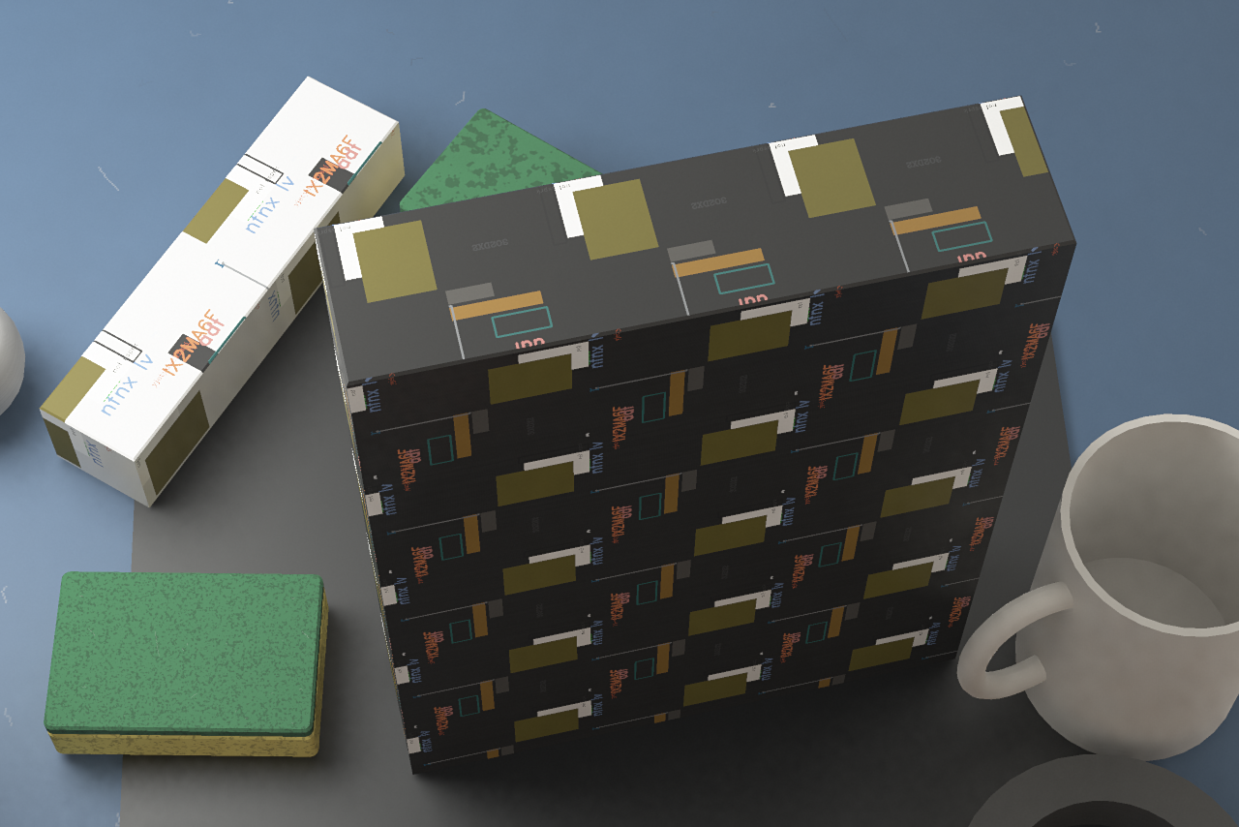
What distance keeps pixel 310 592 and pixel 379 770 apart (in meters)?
0.070

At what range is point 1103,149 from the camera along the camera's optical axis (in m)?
1.103

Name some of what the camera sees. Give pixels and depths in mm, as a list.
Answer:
- mug (1156, 566): 1001 mm
- sponge (188, 664): 955 mm

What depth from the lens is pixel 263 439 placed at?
1.030 m

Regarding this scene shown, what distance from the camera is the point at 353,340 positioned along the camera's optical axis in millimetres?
717

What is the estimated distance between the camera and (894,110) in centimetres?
111.2

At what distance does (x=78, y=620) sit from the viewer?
37.92 inches

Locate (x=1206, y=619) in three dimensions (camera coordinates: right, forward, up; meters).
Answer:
(0.222, 0.991, -0.078)

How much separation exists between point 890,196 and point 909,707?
0.293 meters

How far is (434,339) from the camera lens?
28.23 inches

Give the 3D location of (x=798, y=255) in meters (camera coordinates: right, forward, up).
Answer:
(0.050, 0.731, 0.044)

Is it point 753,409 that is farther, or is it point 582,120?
point 582,120

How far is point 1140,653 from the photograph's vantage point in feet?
2.915

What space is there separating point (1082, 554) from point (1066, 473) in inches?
1.74

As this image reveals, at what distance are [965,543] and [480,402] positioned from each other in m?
0.230

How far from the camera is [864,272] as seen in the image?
0.728 metres

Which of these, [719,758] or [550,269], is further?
[719,758]

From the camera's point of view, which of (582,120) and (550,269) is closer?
(550,269)
